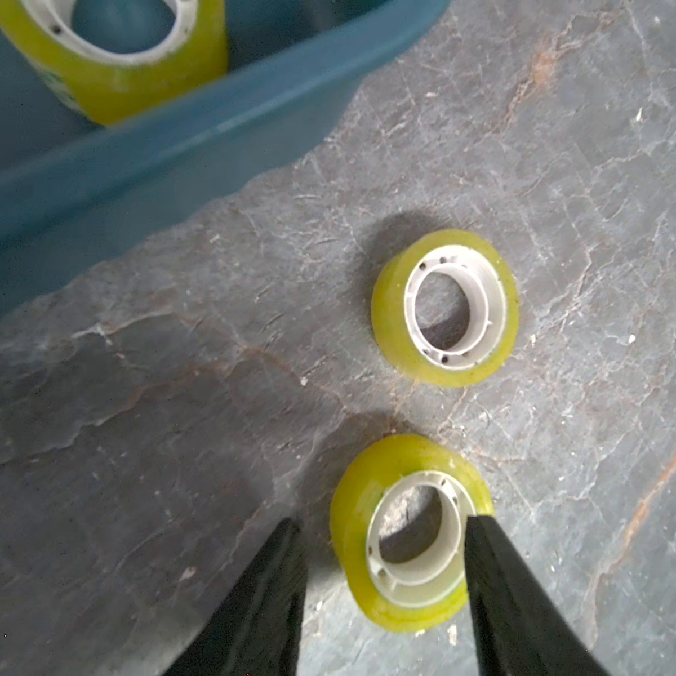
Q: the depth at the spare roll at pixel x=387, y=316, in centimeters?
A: That's 11.5cm.
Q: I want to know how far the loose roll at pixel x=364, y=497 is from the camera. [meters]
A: I'd say 0.107m.
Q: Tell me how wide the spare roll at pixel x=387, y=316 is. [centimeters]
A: Approximately 4.8cm.
